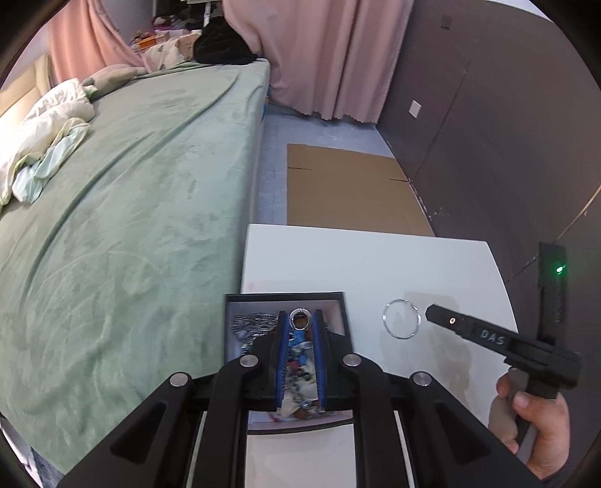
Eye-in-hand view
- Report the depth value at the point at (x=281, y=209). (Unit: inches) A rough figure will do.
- 37 inches.
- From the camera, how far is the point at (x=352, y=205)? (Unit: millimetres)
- Roughly 1013 millimetres.
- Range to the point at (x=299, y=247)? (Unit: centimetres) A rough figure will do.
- Close to 30 centimetres.
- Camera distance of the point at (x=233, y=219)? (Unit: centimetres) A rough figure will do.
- Maybe 32 centimetres.
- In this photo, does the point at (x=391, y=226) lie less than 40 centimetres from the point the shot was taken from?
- No.
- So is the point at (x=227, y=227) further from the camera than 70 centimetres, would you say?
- No.
